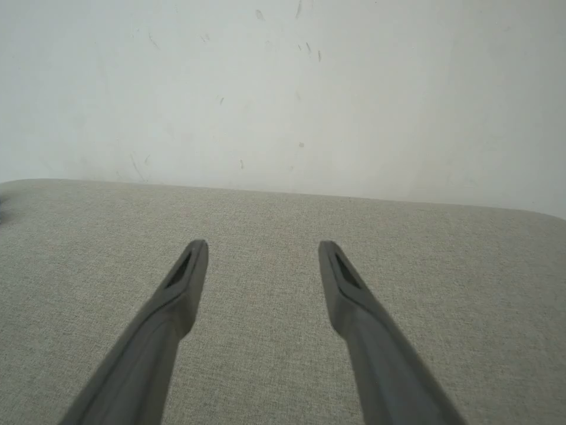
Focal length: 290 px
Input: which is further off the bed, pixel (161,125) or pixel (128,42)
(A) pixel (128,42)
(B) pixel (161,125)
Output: (A)
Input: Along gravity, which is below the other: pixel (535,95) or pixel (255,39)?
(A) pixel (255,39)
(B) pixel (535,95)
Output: (B)
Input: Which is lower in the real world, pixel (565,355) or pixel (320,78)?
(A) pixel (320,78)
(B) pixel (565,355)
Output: (B)
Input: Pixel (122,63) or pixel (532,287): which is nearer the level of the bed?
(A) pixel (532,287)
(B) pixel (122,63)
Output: (A)
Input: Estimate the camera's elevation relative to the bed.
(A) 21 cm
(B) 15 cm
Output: (A)
